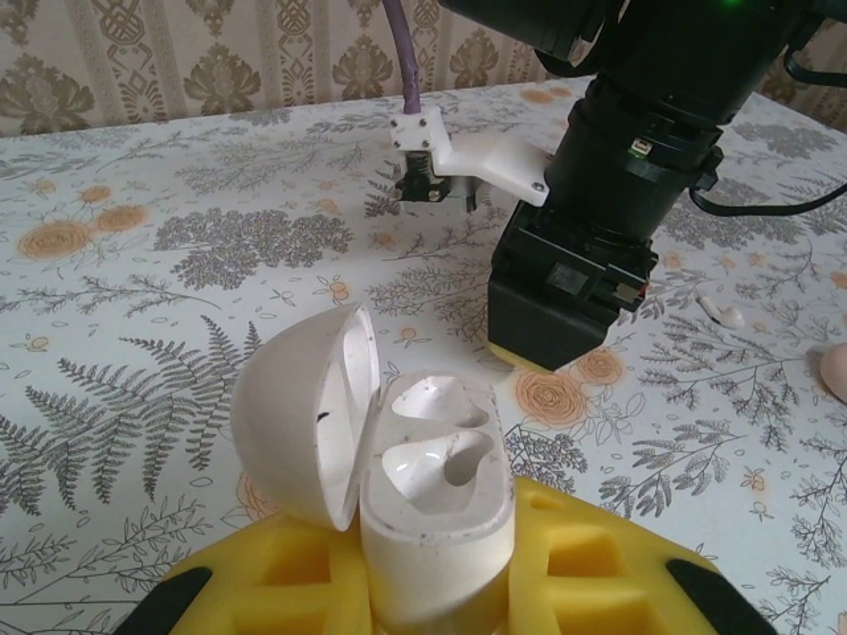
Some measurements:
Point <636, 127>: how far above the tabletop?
14.8 centimeters
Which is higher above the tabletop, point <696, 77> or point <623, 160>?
Point <696, 77>
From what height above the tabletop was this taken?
22.4 centimeters
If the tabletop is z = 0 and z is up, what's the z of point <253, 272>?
0.0 centimeters
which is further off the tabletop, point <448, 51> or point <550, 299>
Point <550, 299>
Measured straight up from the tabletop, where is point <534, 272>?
8.0 centimeters
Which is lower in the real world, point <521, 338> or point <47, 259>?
Point <47, 259>
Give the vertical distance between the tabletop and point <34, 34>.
7.1 centimeters
